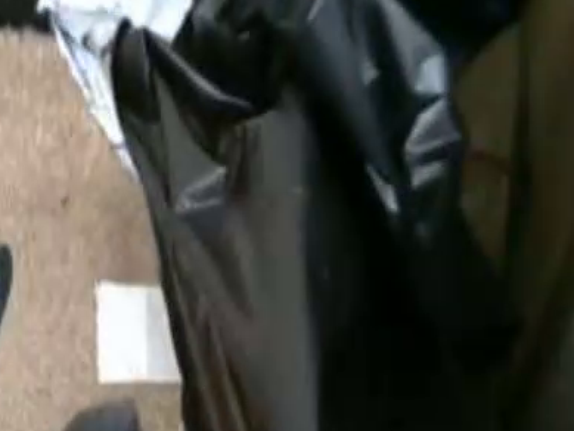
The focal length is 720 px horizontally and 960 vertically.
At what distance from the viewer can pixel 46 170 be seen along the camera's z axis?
1.569ft

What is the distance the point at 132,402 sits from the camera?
426mm

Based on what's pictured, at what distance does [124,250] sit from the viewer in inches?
18.52

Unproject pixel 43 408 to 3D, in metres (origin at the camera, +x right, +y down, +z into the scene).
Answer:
(-0.141, 0.084, 0.408)

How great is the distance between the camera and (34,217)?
46.1 cm

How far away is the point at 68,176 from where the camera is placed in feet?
1.582

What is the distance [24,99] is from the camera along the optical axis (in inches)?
19.58

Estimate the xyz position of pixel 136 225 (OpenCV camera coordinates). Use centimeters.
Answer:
(-10.1, 0.5, 48.2)

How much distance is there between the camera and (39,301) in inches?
17.14

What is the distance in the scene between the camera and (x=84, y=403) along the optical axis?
417 mm

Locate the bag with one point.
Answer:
(368, 222)
